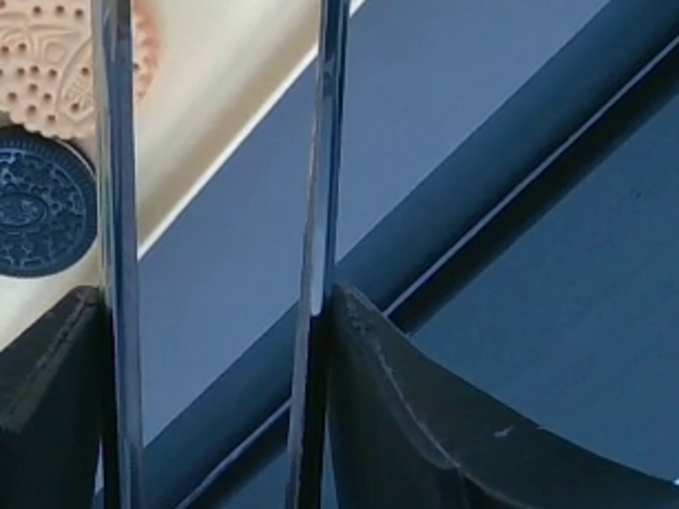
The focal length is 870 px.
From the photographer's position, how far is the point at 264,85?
0.233 metres

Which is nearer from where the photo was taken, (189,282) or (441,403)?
(441,403)

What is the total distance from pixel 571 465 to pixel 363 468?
0.113 feet

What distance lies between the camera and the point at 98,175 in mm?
234

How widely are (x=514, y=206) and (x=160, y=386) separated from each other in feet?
0.424

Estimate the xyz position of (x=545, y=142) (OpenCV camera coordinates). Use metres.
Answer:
(0.062, -0.035, 0.275)

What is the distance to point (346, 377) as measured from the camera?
12.1 cm

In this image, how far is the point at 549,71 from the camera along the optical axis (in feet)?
0.853

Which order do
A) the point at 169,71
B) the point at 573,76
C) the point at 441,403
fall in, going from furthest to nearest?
the point at 573,76, the point at 169,71, the point at 441,403

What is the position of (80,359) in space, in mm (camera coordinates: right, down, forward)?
(-35, 14, 115)

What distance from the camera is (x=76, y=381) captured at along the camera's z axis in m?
0.113

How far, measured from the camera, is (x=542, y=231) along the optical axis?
28.0cm

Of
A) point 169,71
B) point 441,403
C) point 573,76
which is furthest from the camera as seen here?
point 573,76

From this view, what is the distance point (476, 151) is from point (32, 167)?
0.132 m

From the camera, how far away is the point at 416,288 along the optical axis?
0.964 ft

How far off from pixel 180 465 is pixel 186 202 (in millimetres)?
121

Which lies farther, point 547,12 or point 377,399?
point 547,12

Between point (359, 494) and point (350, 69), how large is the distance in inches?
6.09

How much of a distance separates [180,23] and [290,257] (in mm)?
82

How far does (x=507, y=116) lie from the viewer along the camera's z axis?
26.5 cm

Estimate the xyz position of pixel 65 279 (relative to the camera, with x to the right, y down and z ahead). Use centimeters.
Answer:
(-8.5, 0.8, 26.0)

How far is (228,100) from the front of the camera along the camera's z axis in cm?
23.9

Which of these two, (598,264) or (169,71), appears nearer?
(169,71)
